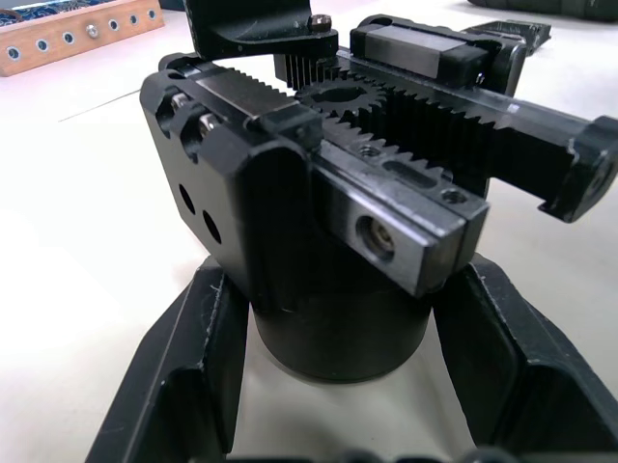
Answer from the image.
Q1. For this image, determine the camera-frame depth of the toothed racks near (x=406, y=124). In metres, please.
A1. 0.072 m

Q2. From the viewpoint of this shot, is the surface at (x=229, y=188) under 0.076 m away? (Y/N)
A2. Y

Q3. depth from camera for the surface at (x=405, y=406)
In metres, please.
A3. 0.089 m

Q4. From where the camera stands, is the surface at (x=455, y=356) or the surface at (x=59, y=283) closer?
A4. the surface at (x=455, y=356)

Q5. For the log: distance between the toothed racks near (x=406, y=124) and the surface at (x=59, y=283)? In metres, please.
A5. 0.122 m

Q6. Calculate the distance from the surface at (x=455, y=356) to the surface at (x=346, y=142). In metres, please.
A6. 0.048 m

